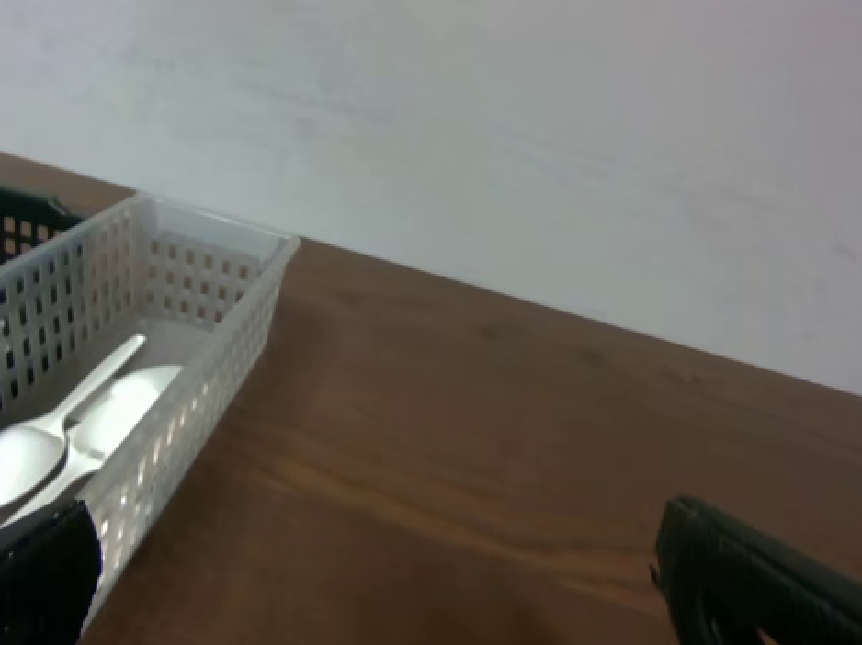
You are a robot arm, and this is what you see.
how far forward must the claw go to be level with the white spoon seen at (22, 452)
[A] 2.1 cm
[B] 8.4 cm
[C] 4.2 cm
[D] 16.5 cm
[D] 16.5 cm

Relative to the hand, does the white spoon seen at (22, 452) fall on the left or right?
[A] right
[B] left
[B] left

